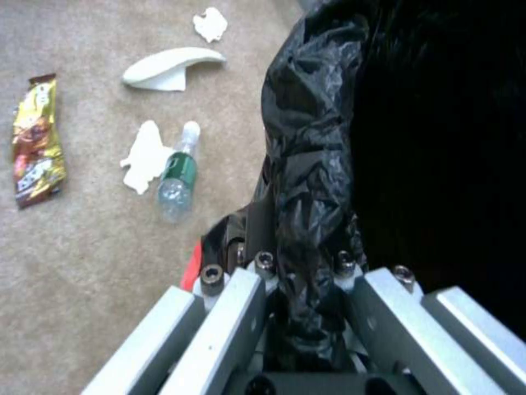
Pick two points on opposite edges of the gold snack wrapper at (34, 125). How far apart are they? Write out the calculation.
Real size ≈ 18.7 cm
Opposite edges: (29, 80), (42, 198)
Size in pixels = √((42 − 29)² + (198 − 80)²) = 119 px
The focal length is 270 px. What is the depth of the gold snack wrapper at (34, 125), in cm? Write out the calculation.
Distance = focal length × real size / size in pixels = 270 × 18.7 / 119 = 42.4 cm
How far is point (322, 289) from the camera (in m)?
0.090
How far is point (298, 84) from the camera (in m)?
0.110
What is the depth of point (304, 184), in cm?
10.0
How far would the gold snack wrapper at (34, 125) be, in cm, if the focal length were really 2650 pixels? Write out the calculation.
Distance = focal length × real size / size in pixels = 2650 × 18.7 / 119 = 416.4 cm
